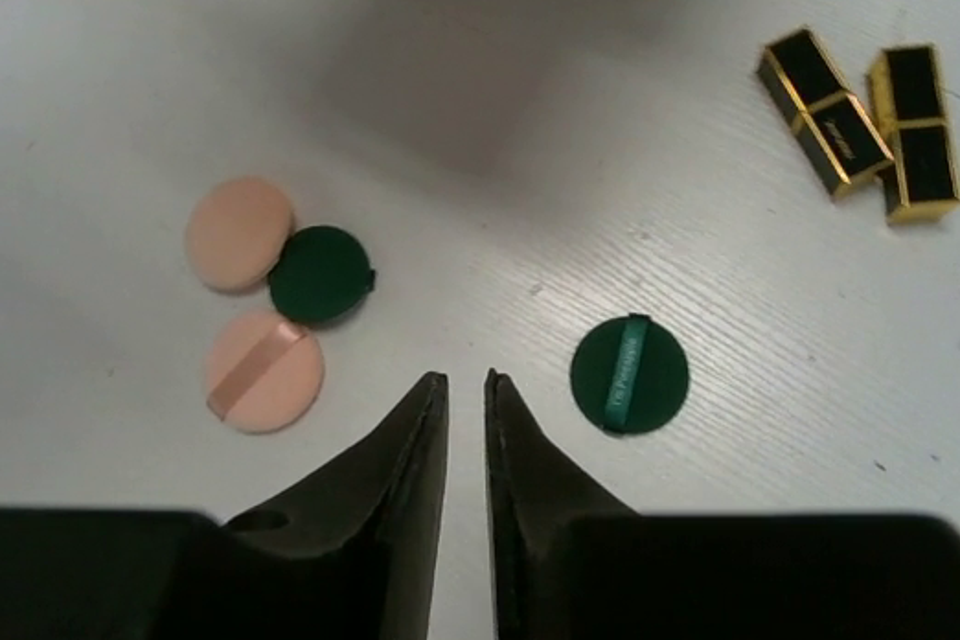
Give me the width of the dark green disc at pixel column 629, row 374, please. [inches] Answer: 2.0 inches.
